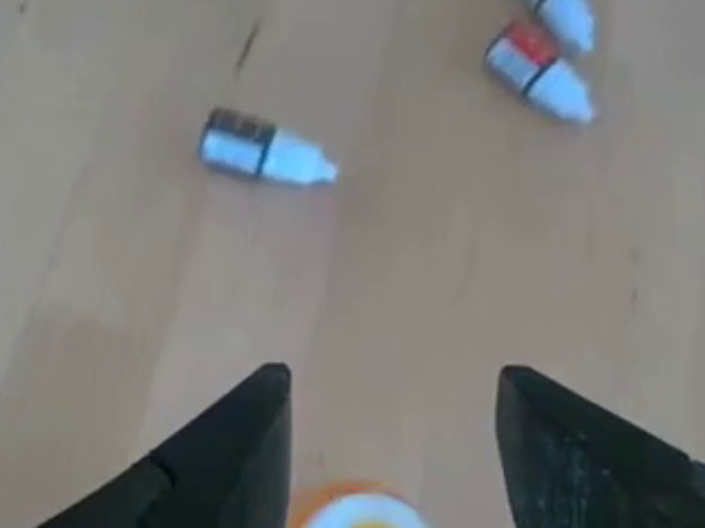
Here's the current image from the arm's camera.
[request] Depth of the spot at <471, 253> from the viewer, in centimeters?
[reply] 26.6 cm
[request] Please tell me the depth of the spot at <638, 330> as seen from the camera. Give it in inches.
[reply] 10.4 in
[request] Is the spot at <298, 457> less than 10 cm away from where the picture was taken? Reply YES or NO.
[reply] NO
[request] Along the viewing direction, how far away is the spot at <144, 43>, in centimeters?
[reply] 27.7 cm
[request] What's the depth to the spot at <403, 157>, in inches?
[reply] 10.9 in
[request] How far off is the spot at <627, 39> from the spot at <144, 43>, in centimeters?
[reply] 19.9 cm
